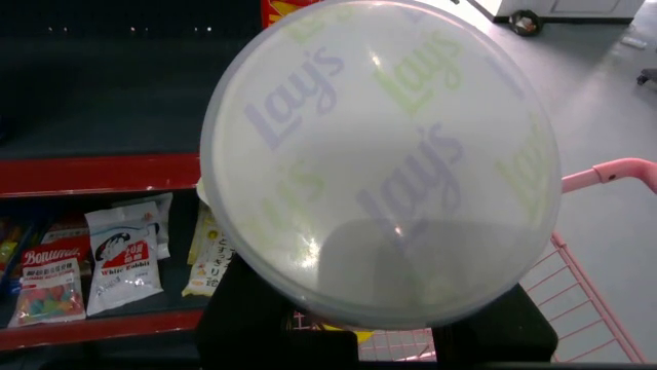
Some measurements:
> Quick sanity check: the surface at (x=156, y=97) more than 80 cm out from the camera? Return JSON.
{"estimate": false}
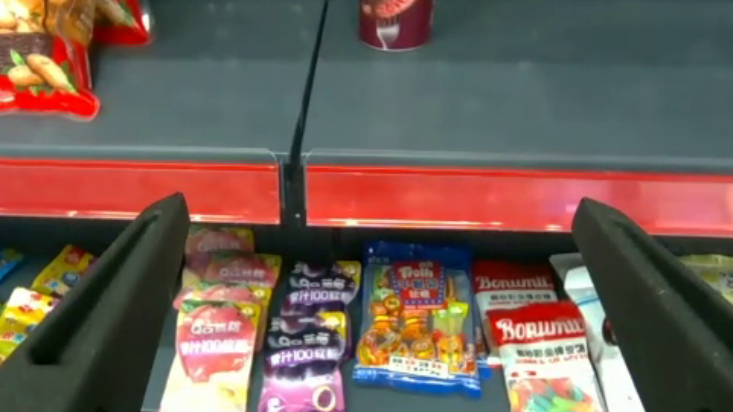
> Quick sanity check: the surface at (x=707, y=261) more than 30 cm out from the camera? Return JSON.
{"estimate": true}
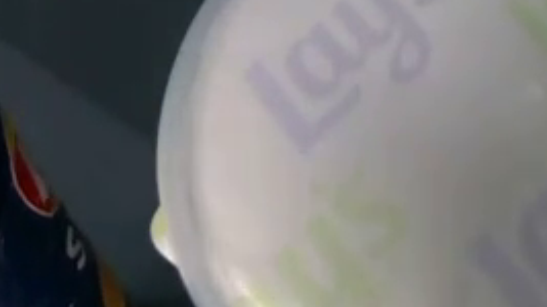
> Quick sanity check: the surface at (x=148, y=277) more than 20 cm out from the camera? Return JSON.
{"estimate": true}
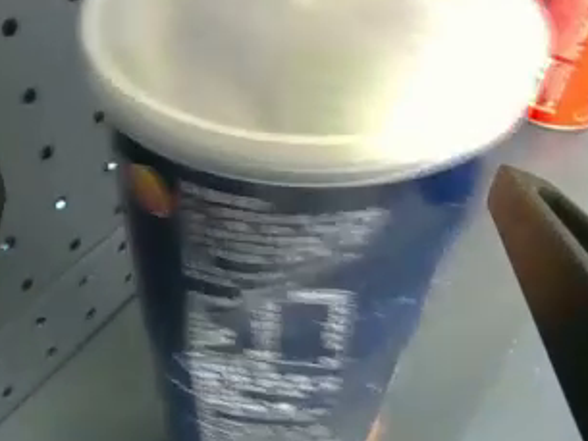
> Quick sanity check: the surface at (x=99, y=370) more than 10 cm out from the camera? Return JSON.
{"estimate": true}
